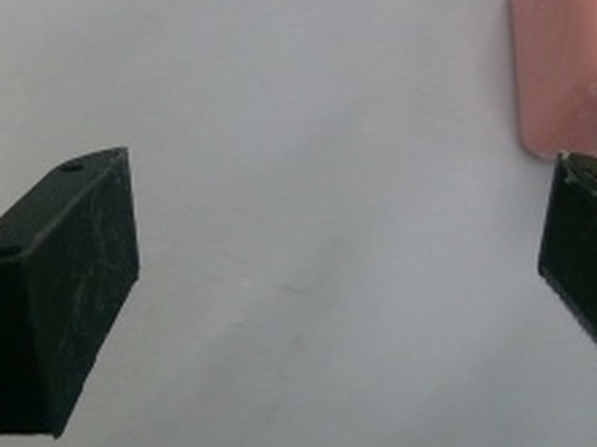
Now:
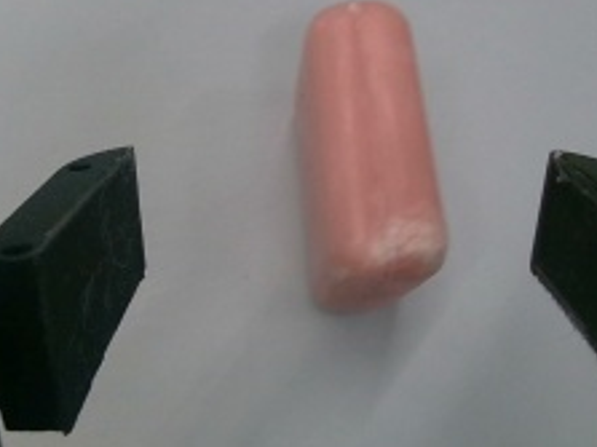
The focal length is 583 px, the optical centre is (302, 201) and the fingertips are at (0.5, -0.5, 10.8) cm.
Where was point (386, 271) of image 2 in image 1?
out of view
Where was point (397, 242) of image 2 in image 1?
out of view
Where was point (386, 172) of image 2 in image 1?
out of view
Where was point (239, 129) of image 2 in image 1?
[459, 2]
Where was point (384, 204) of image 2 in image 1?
out of view
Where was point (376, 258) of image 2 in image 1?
out of view
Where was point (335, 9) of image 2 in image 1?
out of view
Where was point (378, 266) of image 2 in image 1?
out of view
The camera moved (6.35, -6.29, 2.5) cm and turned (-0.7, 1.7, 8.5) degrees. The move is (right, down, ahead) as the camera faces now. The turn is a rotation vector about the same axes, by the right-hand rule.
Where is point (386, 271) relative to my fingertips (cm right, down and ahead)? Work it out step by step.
Match in image 1: out of view, so can't triangulate
Depth by eye ≈ 13.7 cm
Right of the camera = (x - centre x) * depth / focal length = (386 - 302) * 13.7 / 583 = 2.0 cm
Down from the camera = (y - centre y) * depth / focal length = (271 - 201) * 13.7 / 583 = 1.6 cm
From the fingertips = (right, down, depth) - fingertips = (2.0, 1.6, 13.7) - (0.5, -0.5, 10.8) = (1.5, 2.1, 2.9) cm
Between the fingers? no
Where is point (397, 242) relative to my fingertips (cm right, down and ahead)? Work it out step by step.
Match in image 1: out of view, so can't triangulate
Depth by eye ≈ 13.6 cm
Right of the camera = (x - centre x) * depth / focal length = (397 - 302) * 13.6 / 583 = 2.2 cm
Down from the camera = (y - centre y) * depth / focal length = (242 - 201) * 13.6 / 583 = 1.0 cm
From the fingertips = (right, down, depth) - fingertips = (2.2, 1.0, 13.6) - (0.5, -0.5, 10.8) = (1.7, 1.5, 2.8) cm
Between the fingers? no
